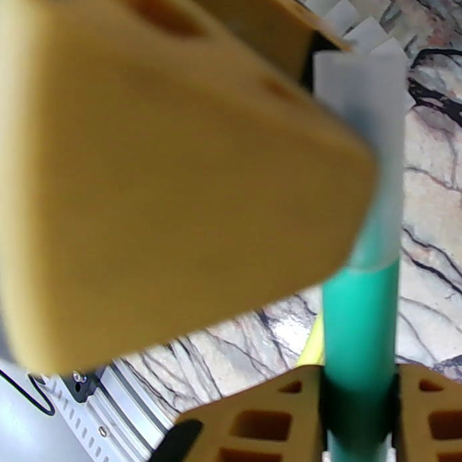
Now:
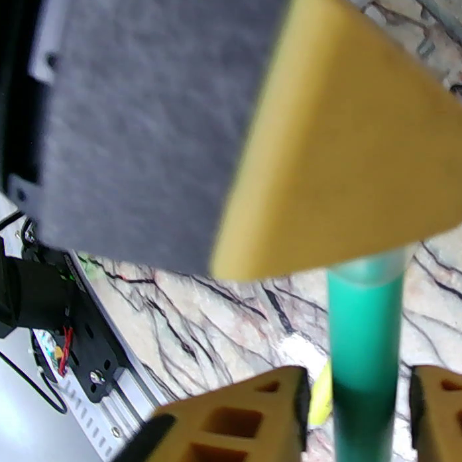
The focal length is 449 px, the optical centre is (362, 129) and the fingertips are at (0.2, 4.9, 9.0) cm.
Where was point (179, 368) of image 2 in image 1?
[158, 363]
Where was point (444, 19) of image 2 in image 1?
out of view
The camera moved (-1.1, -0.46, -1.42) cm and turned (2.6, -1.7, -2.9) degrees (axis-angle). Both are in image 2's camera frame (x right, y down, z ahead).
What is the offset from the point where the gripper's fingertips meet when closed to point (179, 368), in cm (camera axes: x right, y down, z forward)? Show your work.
In image 1: (158, 363)
Lens distortion: too large to triangulate
Depth ≈ 25.3 cm
Right of the camera ≈ -12.5 cm
Down from the camera ≈ 16.4 cm
From the fingertips = (right, down, depth) - fingertips = (-12.5, 16.4, 25.3) - (0.2, 4.9, 9.0) = (-12.7, 11.5, 16.3) cm
Between the fingers? no
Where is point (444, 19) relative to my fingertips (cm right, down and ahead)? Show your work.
In image 1: out of view, so can't triangulate
Depth ≈ 27.2 cm
Right of the camera ≈ 5.2 cm
Down from the camera ≈ -6.9 cm
From the fingertips = (right, down, depth) - fingertips = (5.2, -6.9, 27.2) - (0.2, 4.9, 9.0) = (5.0, -11.8, 18.2) cm
Between the fingers? no
